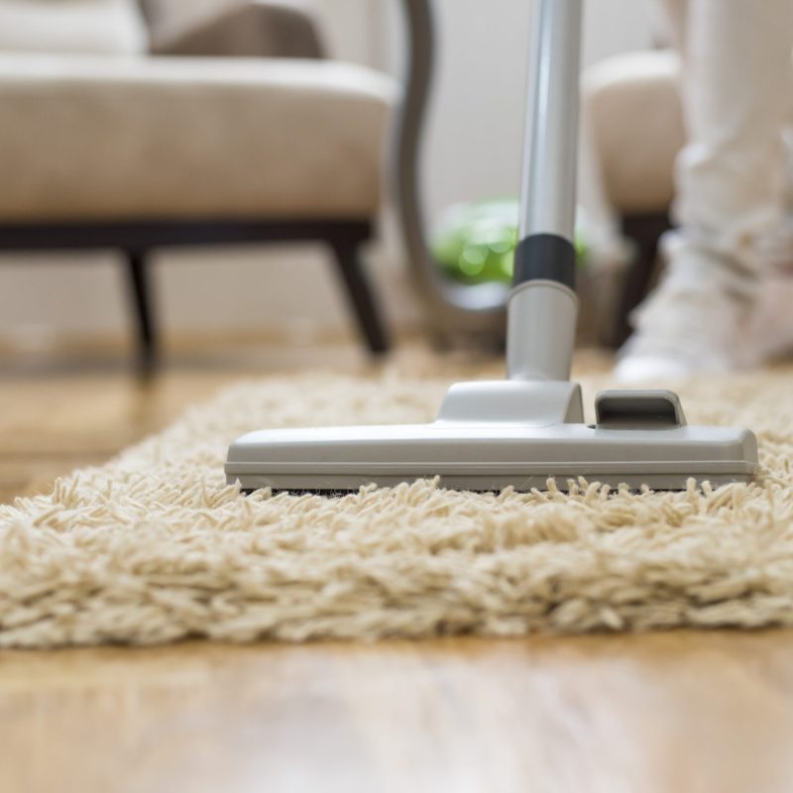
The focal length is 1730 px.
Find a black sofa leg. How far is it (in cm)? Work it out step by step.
Location: (638, 267)
Edges: (619, 346), (651, 214)
Size in the image = sqrt((651 - 619)**2 + (346 - 214)**2) = 136 px
Real size ~ 14.6 cm
Depth = focal length * real size / size in the image = 1730 * 14.6 / 136 = 185.7 cm
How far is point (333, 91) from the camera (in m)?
1.708
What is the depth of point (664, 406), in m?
0.918
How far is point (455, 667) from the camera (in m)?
0.810
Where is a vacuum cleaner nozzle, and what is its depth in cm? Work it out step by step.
Location: (504, 444)
Edges: (230, 456), (753, 436)
Size in the image = sqrt((753 - 230)**2 + (456 - 436)**2) = 523 px
Real size ~ 27.7 cm
Depth = focal length * real size / size in the image = 1730 * 27.7 / 523 = 91.6 cm
